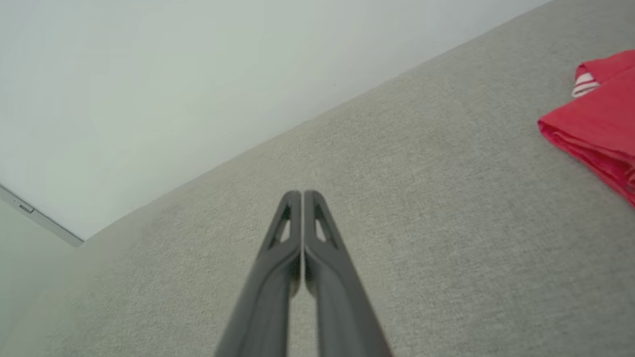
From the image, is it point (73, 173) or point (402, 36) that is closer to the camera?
point (402, 36)

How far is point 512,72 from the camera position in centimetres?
32.1

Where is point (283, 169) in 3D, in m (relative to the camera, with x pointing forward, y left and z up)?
(0.406, 0.043, 0.012)

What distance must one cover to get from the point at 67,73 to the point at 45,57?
52 mm

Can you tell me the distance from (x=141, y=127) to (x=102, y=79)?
0.128 m

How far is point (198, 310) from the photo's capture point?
297 millimetres

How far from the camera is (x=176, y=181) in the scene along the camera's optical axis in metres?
0.832

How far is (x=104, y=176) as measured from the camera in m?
0.835

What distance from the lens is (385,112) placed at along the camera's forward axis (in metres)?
0.384

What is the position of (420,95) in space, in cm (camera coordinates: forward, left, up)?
(37.4, -11.7, 9.5)

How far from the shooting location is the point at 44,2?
1.873ft

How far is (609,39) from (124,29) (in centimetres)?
73.0

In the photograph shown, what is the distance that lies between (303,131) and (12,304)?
101.6 cm

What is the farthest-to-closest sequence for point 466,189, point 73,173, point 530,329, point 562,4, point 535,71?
1. point 73,173
2. point 562,4
3. point 535,71
4. point 466,189
5. point 530,329

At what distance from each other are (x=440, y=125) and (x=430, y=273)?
155mm

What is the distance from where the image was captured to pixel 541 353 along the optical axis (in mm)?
162

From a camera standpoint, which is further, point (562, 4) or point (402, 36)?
point (402, 36)

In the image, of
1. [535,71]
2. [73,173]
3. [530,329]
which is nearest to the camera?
[530,329]

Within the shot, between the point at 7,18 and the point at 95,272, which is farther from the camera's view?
the point at 7,18

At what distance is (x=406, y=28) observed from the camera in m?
0.586

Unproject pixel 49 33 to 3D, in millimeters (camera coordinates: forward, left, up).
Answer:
(607, 547, 296)

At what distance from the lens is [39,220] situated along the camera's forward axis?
0.938 meters

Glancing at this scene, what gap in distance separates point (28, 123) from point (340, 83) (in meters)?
0.772
